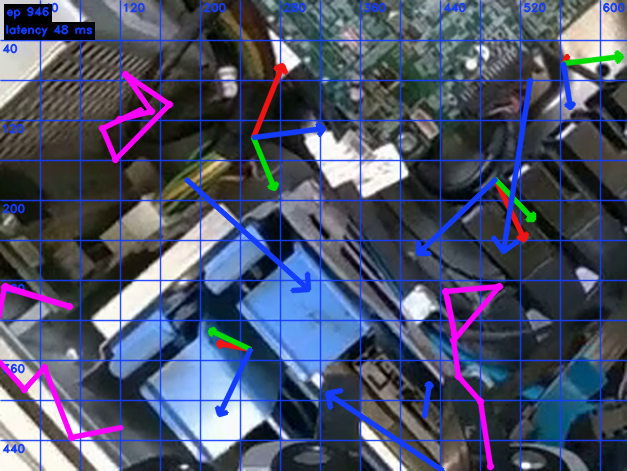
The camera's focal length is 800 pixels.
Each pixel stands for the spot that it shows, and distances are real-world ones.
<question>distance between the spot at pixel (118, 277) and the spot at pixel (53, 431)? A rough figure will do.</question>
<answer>167 millimetres.</answer>
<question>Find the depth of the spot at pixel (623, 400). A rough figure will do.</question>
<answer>162 millimetres.</answer>
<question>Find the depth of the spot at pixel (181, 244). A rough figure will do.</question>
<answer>197 millimetres.</answer>
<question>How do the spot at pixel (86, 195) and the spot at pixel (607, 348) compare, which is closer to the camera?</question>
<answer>The spot at pixel (607, 348).</answer>
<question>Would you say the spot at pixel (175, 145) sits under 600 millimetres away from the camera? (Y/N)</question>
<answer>Y.</answer>
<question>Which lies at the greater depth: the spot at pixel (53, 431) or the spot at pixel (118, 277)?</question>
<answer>The spot at pixel (53, 431).</answer>
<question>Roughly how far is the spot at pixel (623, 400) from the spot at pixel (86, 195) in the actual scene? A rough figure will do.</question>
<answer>174 millimetres.</answer>
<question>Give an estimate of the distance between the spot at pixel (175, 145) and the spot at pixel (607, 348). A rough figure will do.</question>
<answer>217 millimetres.</answer>
